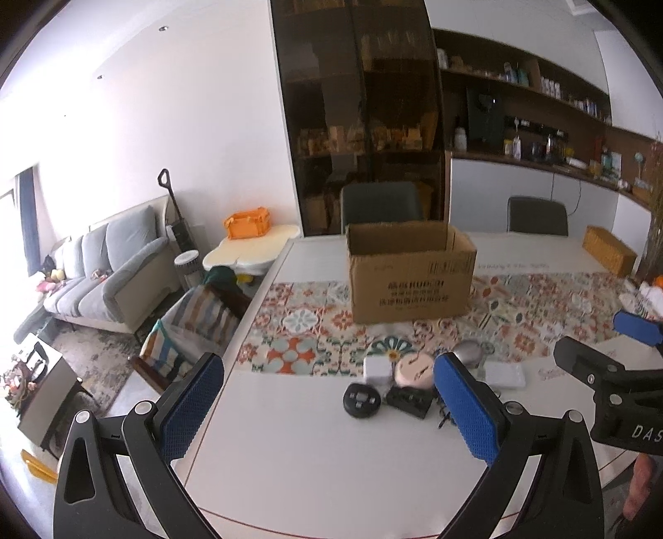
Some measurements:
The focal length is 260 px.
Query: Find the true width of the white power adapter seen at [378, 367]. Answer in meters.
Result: 0.045 m
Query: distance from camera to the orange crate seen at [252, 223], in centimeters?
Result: 161.9 cm
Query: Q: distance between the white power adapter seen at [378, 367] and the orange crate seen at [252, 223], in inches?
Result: 58.1 in
